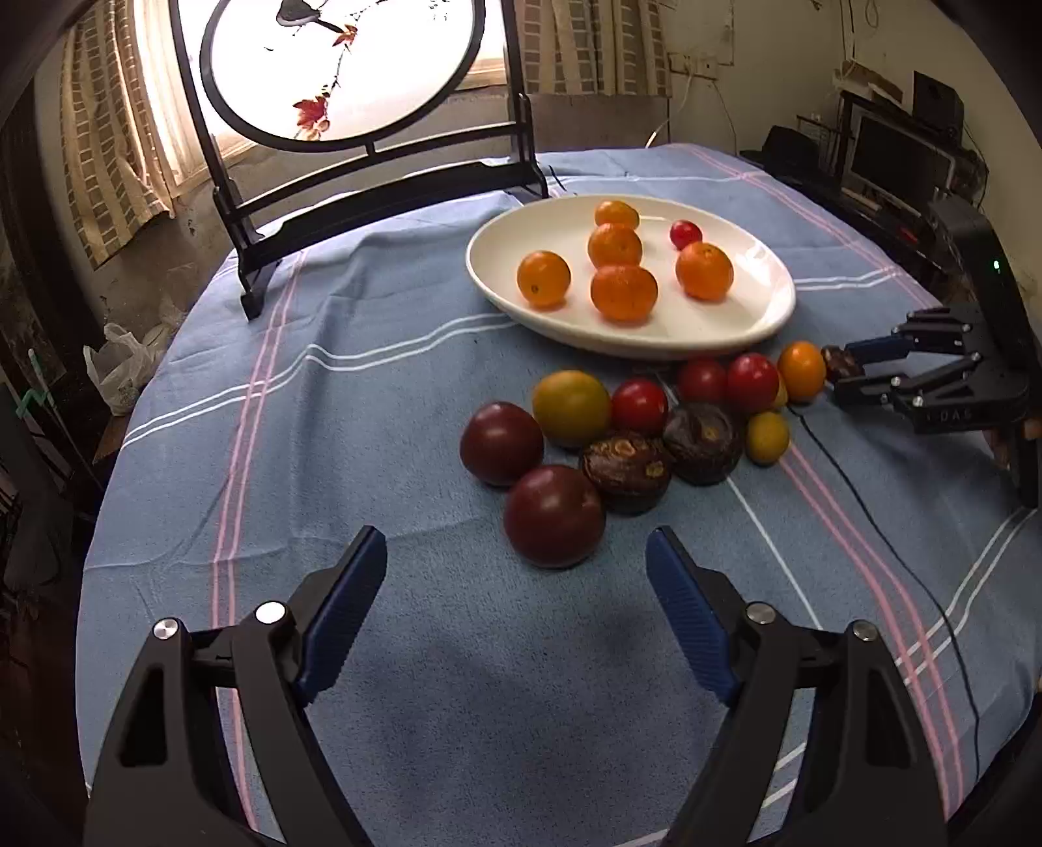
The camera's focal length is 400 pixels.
Ranking the objects by how close they appear to the image's bottom edge, closest first, does the cherry tomato at (638,401) rank above the orange at (703,266)?
Answer: yes
After a pan to centre the orange at (703,266) that goes twice as far as needed, on which side of centre does the orange at (703,266) end up, right or left?
Answer: left
